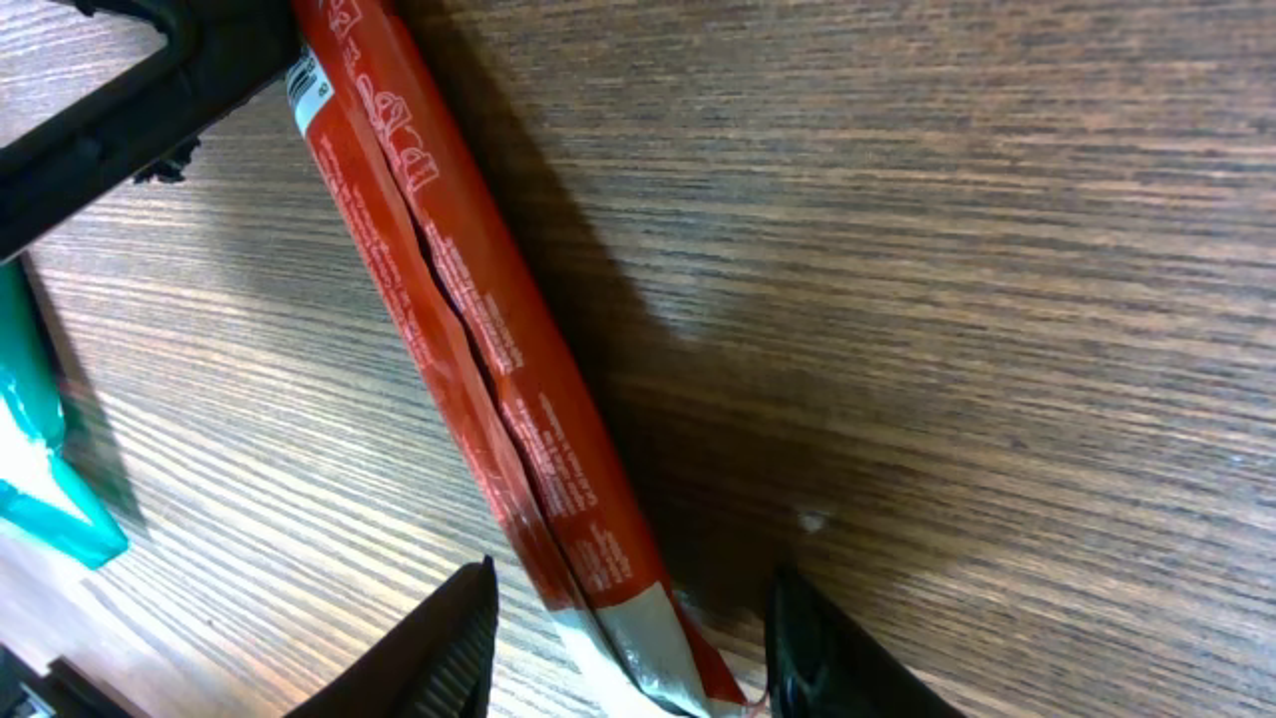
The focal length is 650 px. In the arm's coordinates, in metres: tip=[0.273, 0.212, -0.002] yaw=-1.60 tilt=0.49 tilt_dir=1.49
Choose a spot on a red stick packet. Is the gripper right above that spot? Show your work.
Red stick packet: pixel (373, 120)
Spot straight below the gripper: (630, 595)
Offset right in the image ≈ -0.039 m
Offset up in the image ≈ 0.064 m
Image right, in the arm's axes = (cos(yaw), sin(yaw)) = (cos(-1.60), sin(-1.60)) = (-0.029, -1.000)
Image up, in the arm's axes = (-sin(yaw), cos(yaw)) = (1.000, -0.029)
Move = offset right × image right + offset up × image up = -0.039 × (-0.029, -1.000) + 0.064 × (1.000, -0.029) = (0.065, 0.037) m
Goal = tip + move = (0.273, 0.212) + (0.065, 0.037) = (0.338, 0.249) m
Distance to move = √(0.065² + 0.037²) = 0.075 m
Lined up (within 0.02 m)? 0.075 ≥ 0.02, so no
